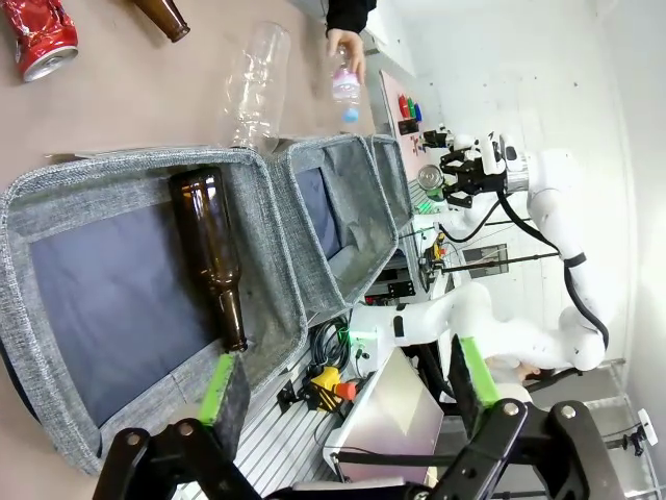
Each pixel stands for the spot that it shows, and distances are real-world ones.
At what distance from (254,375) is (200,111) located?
0.31 meters

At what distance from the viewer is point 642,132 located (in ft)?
6.88

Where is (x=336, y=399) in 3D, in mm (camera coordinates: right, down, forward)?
(8, 325, 812)

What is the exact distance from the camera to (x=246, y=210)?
396mm

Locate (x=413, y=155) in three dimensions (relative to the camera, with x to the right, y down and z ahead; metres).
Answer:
(0.477, -0.593, 2.156)

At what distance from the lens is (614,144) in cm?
244.6

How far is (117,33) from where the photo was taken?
0.960 feet

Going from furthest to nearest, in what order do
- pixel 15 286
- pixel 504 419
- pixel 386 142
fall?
pixel 386 142
pixel 15 286
pixel 504 419

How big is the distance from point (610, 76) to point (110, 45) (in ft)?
11.23

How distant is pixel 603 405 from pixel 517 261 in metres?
1.83

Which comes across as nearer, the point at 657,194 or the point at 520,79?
the point at 657,194

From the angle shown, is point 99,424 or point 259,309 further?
point 259,309

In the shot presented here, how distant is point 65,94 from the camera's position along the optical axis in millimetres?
246

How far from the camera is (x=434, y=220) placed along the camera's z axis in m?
2.05

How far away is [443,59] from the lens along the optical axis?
111.88 inches

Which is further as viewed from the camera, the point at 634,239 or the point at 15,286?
the point at 634,239

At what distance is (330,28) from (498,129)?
8.613ft

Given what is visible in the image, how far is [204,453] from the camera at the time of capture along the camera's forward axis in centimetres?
8.2

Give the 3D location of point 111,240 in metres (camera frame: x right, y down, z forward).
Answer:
(-0.190, -0.013, 0.286)

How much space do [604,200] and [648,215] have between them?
1.457ft

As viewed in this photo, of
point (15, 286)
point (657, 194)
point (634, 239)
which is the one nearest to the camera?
point (15, 286)

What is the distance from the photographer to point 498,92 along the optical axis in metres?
2.75

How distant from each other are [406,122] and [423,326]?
1487 millimetres
